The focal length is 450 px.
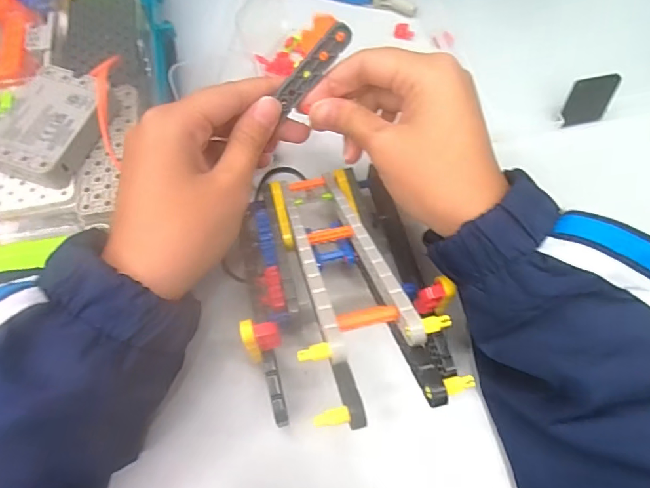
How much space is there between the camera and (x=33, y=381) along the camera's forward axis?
175 millimetres

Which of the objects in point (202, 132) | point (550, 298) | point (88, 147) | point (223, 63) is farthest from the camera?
point (223, 63)

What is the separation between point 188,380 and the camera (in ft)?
0.868

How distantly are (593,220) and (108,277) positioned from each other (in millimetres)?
209

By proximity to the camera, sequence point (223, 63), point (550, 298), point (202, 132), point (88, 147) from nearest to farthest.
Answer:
point (550, 298)
point (202, 132)
point (88, 147)
point (223, 63)

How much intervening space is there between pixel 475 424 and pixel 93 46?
1.212 feet

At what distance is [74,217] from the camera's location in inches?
10.69

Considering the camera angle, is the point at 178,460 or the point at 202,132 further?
the point at 178,460

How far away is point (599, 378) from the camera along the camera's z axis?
7.62 inches

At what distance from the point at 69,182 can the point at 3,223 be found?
5.0 cm

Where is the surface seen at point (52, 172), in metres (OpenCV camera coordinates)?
(-0.160, -0.042, 0.264)

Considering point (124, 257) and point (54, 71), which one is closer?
point (124, 257)

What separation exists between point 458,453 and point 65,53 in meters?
0.381

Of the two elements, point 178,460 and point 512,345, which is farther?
point 178,460

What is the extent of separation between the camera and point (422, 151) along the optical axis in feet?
0.704

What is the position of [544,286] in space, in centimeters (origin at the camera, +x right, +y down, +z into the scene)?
(9.6, 1.9, 19.5)

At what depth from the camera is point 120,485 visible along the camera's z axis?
23.8 cm

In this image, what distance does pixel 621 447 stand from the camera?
0.633ft

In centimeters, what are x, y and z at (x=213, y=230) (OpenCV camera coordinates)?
(-5.3, -0.6, 21.2)

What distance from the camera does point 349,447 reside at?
0.831 feet

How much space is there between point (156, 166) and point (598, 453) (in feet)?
0.773

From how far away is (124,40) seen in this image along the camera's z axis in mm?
340

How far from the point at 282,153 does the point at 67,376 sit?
222 millimetres
